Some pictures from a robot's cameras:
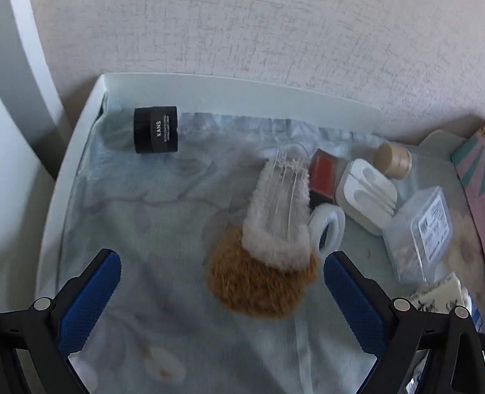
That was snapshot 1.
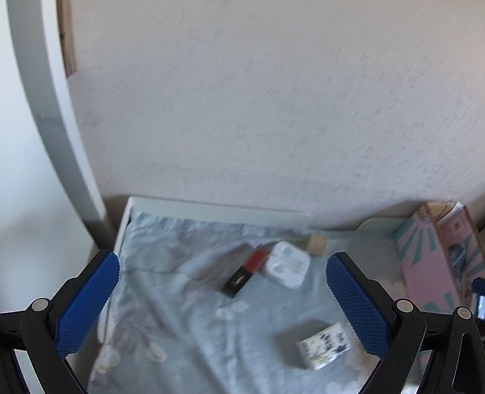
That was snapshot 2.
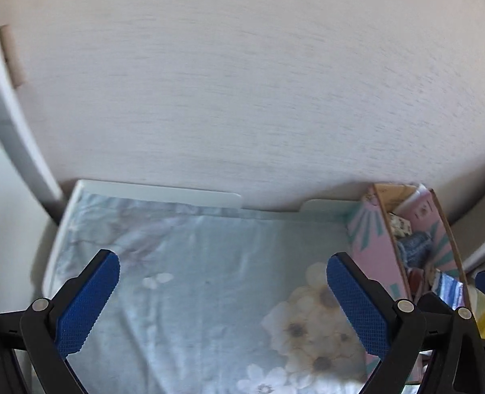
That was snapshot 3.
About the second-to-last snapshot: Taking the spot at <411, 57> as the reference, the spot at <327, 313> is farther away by 10 centimeters.
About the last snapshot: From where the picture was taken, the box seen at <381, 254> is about 34 centimeters away.
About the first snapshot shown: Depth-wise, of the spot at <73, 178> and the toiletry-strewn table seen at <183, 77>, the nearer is the spot at <73, 178>.
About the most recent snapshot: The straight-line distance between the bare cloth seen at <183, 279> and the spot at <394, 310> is 29 centimeters.
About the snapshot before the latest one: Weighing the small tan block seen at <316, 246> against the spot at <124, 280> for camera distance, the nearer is the spot at <124, 280>.
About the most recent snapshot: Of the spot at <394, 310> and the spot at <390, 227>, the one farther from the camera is the spot at <390, 227>.
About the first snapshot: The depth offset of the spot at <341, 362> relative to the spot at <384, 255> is -4 centimeters.
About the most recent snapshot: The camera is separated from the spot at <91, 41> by 18 centimeters.
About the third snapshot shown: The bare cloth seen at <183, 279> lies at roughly 32 centimeters from the camera.
